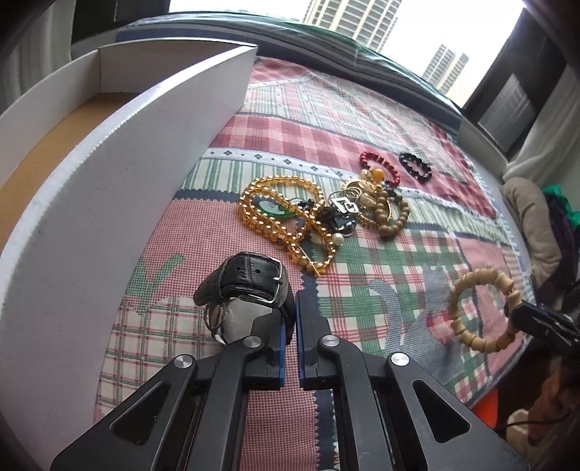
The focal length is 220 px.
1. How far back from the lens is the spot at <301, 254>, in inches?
Around 7.2 inches.
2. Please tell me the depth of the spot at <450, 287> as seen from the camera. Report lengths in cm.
The depth is 21.6 centimetres.
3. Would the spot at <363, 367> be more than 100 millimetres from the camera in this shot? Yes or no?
No.
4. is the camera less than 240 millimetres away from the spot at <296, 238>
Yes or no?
Yes.
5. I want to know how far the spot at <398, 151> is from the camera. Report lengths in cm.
The depth is 35.5 centimetres.
